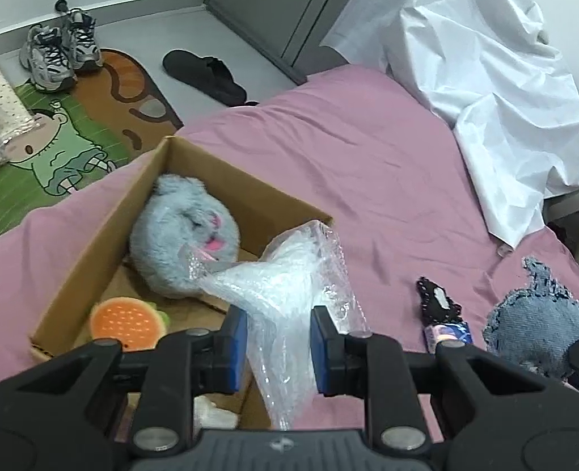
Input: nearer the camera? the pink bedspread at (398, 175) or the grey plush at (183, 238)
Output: Between the pink bedspread at (398, 175) and the grey plush at (183, 238), the one that comes first in depth is the grey plush.
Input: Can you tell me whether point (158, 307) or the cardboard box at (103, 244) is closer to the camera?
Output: Of the cardboard box at (103, 244) and point (158, 307), the one nearer the lens is the cardboard box at (103, 244).
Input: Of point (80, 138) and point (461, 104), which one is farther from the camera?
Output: Seen from the camera, of point (461, 104) and point (80, 138) the further one is point (80, 138).
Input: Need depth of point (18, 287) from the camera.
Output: From the viewpoint of this photo, point (18, 287) is 0.286 m away.
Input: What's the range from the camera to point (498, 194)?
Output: The distance from the camera to point (498, 194) is 0.613 m.
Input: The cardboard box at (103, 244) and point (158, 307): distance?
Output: The cardboard box at (103, 244) and point (158, 307) are 0.086 m apart.
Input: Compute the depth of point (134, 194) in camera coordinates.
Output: The camera is separated from point (134, 194) by 0.292 m.
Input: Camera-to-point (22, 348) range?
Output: Point (22, 348) sits 0.266 m from the camera.
